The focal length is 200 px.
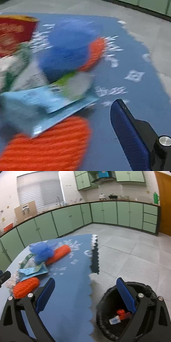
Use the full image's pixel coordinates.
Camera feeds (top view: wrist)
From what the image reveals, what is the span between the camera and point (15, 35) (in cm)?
28.6

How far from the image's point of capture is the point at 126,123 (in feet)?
0.324

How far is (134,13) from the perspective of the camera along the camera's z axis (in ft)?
6.935

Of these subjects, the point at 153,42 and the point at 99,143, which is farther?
the point at 153,42

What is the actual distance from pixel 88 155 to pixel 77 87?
0.283 ft

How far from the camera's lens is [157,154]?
0.080m

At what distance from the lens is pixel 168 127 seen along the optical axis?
0.862 ft

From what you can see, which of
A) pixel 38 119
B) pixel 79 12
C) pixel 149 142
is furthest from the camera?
pixel 79 12

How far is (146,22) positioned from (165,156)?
2077 mm

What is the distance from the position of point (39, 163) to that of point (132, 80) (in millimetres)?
219

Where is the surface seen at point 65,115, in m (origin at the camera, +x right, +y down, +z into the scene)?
(-0.021, 0.033, 0.215)

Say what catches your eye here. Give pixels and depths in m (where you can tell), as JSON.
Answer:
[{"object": "light blue packet", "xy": [45, 106], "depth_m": 0.199}, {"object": "blue mesh ball", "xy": [68, 49]}, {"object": "red packet", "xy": [10, 37], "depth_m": 0.288}, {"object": "orange foam net", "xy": [42, 164]}, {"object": "blue tablecloth", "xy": [137, 87], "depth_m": 0.318}]

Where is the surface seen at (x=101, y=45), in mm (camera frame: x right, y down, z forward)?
(31, -75, 367)

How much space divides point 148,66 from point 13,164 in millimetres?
286

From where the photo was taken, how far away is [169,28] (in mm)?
1922

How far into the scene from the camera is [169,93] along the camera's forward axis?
1.122 meters

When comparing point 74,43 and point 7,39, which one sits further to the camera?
point 7,39

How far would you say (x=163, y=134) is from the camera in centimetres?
25.3
